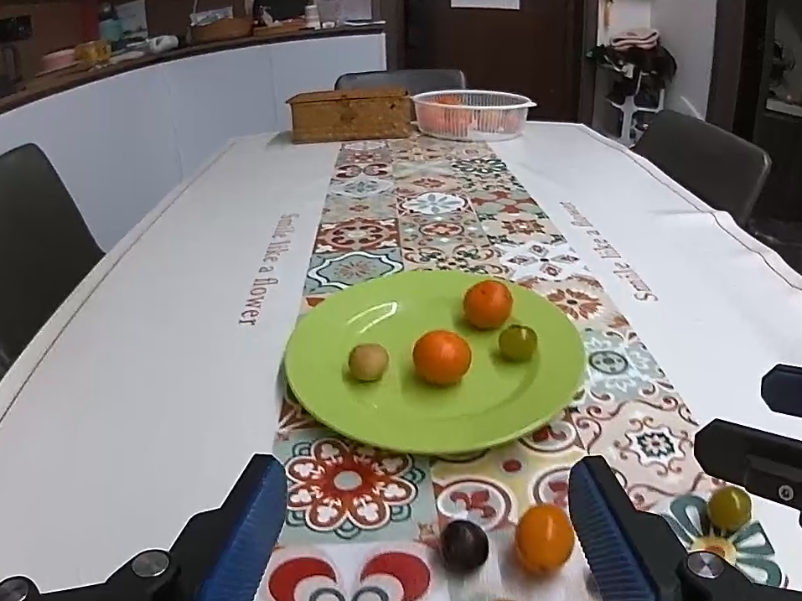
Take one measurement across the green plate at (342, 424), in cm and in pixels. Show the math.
True size ≈ 21.8 cm
Edges: (284, 350), (585, 375)
Size in pixels = sqrt((585 - 284)^2 + (375 - 350)^2) = 302 px
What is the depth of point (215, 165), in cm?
92.8
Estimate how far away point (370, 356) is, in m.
0.355
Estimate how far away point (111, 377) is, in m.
0.380
